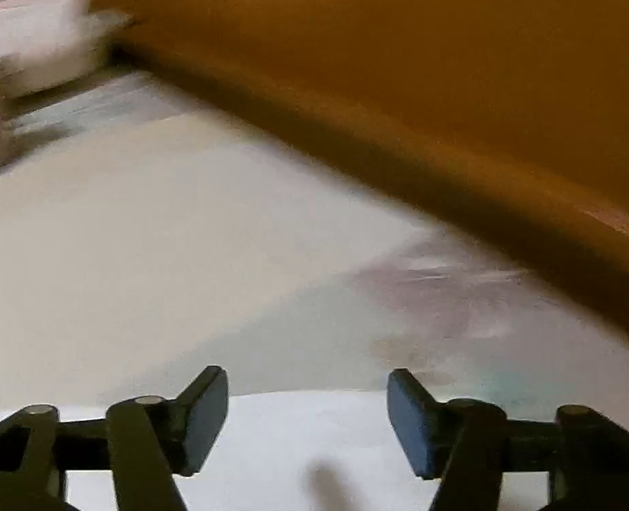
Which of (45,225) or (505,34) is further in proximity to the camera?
(45,225)

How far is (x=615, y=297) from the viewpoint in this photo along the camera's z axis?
0.271m

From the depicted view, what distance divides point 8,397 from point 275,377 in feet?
0.532

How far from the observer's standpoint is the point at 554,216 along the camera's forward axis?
28.2cm

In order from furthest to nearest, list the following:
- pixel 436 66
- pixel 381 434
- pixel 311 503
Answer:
pixel 436 66 > pixel 381 434 > pixel 311 503

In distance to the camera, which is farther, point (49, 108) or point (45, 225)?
point (49, 108)

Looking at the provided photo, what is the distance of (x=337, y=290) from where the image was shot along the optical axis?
317 mm

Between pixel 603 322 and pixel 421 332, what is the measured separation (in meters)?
0.116

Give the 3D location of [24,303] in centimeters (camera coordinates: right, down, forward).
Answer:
(-20.7, 3.4, 31.7)

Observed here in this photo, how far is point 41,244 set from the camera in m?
0.374

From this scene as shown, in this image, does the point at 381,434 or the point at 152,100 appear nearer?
the point at 381,434

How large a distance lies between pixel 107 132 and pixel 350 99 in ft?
0.991

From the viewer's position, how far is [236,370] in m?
0.269

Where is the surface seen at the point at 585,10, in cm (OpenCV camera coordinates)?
(16.2, -14.7, 24.5)

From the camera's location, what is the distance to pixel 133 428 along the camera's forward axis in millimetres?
81

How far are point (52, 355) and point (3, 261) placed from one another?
0.133 meters

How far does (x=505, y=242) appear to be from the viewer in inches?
13.10

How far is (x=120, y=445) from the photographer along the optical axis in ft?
0.246

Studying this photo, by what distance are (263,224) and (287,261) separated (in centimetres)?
5.3

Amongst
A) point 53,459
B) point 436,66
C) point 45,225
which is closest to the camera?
point 53,459

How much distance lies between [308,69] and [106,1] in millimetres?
664

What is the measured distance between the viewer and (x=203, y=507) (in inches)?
7.95

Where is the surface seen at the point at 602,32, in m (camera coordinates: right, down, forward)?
(0.170, -0.132, 0.242)
